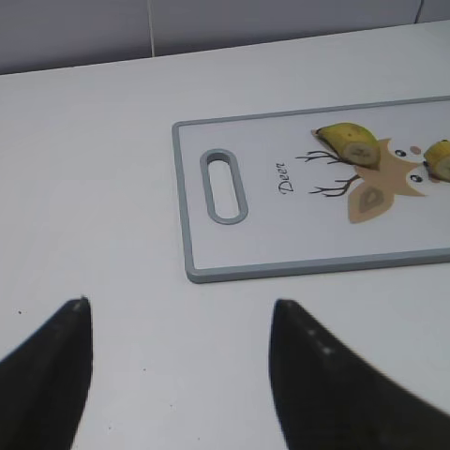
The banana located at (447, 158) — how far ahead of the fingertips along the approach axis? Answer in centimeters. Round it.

34 centimeters along the approach axis.

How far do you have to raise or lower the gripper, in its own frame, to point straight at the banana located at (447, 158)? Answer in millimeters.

Shift 37 millimeters down.

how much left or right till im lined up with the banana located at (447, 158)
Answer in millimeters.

Should be 262 millimeters right.

